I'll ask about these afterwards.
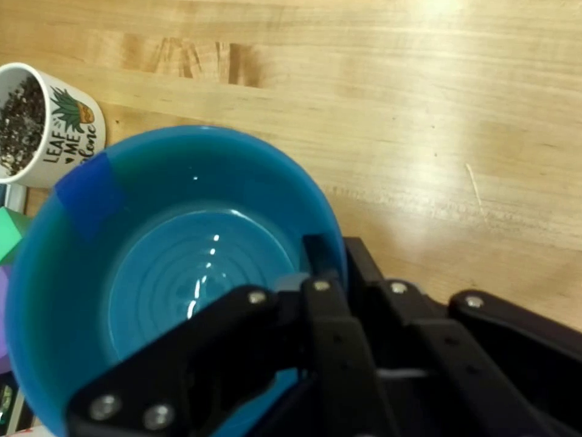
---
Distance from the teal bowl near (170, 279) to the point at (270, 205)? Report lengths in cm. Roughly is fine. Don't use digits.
Six centimetres
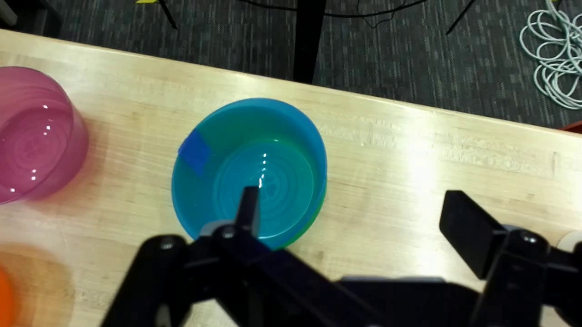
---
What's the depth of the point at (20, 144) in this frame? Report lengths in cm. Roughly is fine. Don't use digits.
Thirty-one centimetres
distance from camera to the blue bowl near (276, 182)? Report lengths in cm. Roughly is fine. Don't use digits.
Twenty-eight centimetres
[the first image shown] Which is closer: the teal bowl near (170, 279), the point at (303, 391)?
The point at (303, 391)
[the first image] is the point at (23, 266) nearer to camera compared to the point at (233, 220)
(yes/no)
Yes
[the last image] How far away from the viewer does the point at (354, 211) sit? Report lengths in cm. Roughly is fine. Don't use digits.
Thirty centimetres
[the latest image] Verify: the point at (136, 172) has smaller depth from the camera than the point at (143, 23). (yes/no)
Yes
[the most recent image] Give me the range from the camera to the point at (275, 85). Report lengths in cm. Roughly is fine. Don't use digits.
Thirty-three centimetres
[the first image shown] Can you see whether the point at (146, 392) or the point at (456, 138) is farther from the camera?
The point at (456, 138)
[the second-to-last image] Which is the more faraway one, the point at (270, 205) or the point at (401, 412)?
The point at (270, 205)
